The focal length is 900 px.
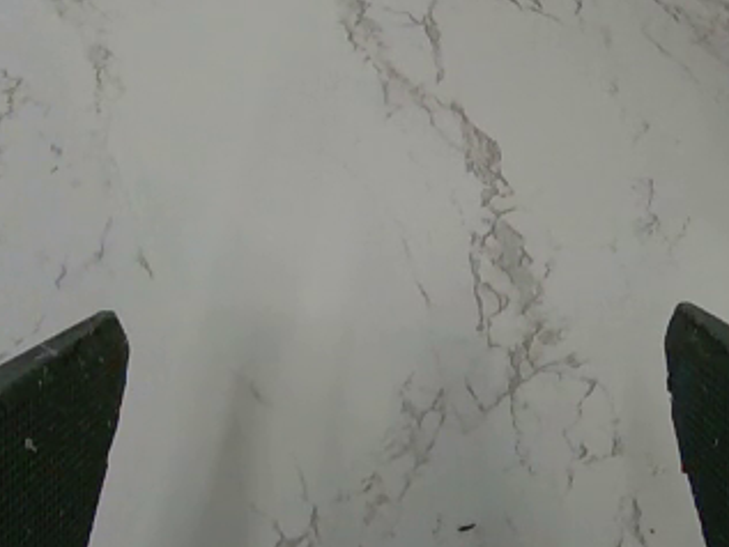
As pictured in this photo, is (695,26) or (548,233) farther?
(695,26)

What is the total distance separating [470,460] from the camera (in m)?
0.217

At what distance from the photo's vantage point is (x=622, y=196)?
0.251 m

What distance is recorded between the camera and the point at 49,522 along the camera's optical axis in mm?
122

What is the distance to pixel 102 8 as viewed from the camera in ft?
0.918

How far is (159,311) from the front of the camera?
23.4 centimetres

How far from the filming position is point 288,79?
0.268m

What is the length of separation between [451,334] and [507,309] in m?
0.016

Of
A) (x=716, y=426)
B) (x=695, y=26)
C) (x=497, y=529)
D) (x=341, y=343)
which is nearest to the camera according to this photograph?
(x=716, y=426)

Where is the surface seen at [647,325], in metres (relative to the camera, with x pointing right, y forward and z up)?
(0.074, 0.233, -0.013)

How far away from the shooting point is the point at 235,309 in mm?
234

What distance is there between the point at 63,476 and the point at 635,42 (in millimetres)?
220

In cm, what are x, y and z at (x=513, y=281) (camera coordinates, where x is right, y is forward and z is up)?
(4.0, 23.9, -0.2)

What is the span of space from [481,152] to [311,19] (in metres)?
0.070

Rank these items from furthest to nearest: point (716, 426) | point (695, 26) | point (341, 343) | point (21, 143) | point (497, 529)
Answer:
1. point (695, 26)
2. point (21, 143)
3. point (341, 343)
4. point (497, 529)
5. point (716, 426)

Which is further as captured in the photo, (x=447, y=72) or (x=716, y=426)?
(x=447, y=72)

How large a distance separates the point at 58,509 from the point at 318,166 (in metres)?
0.147

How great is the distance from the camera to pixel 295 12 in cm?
27.9

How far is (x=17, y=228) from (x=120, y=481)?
77 millimetres

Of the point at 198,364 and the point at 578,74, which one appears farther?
the point at 578,74

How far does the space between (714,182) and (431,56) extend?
9.2 centimetres

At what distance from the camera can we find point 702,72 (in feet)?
0.889

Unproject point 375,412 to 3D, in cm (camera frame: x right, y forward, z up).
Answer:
(0.3, 22.2, -3.4)
